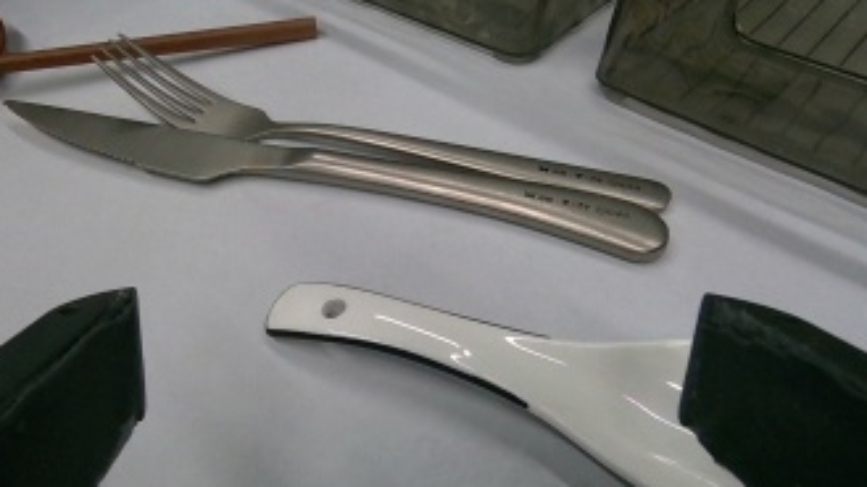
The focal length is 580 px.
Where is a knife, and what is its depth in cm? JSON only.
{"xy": [610, 225], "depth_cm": 15.7}
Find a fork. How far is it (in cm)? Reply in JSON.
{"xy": [188, 106], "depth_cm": 21.0}
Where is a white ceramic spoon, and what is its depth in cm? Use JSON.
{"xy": [599, 390], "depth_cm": 12.8}
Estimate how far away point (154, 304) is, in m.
0.157
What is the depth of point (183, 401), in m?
0.138
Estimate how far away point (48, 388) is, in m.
0.063
